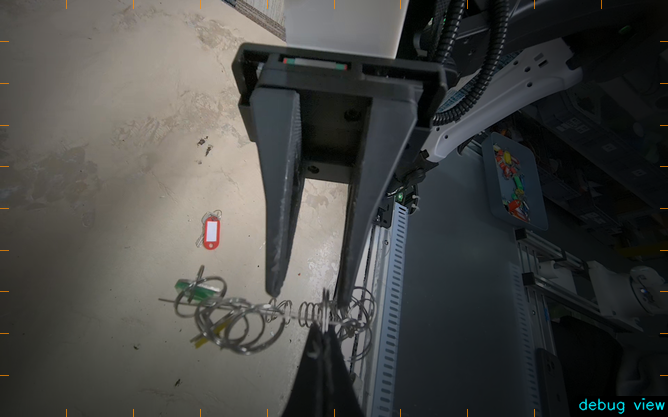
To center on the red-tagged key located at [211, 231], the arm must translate left.
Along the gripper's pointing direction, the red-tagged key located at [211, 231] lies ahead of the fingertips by 0.252 meters.
